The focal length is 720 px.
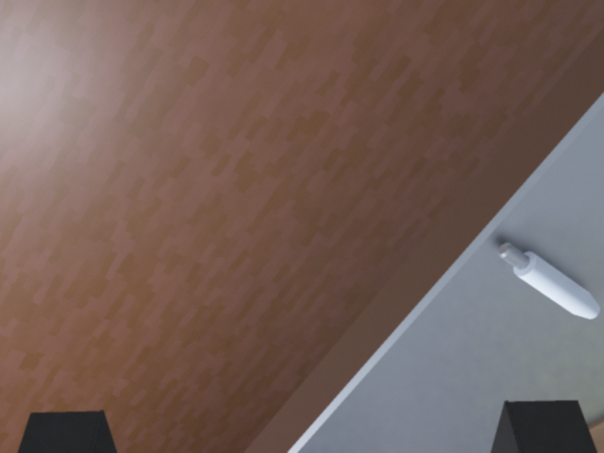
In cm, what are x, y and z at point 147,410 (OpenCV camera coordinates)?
(-26.6, 31.6, 123.1)

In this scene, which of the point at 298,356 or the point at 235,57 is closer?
the point at 235,57

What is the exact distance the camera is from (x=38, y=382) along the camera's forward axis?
46.03 inches

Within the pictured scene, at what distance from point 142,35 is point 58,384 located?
0.602 meters

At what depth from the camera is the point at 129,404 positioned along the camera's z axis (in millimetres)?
1219

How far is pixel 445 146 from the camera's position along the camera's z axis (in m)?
1.058

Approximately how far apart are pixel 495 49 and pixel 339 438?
0.826 metres

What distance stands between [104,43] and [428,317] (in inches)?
30.36

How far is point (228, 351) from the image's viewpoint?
3.912ft

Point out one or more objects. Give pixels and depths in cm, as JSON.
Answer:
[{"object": "plug", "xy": [550, 281], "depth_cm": 24.3}]

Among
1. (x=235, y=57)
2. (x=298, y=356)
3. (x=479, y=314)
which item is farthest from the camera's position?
(x=298, y=356)

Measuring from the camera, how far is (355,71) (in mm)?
980

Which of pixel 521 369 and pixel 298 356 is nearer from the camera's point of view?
pixel 521 369

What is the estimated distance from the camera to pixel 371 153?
1046 mm

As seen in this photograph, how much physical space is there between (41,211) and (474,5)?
665 millimetres

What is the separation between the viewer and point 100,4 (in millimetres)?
890

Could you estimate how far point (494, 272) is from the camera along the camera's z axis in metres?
0.249

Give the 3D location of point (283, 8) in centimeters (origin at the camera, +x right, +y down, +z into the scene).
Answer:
(-2.4, -28.1, 92.4)
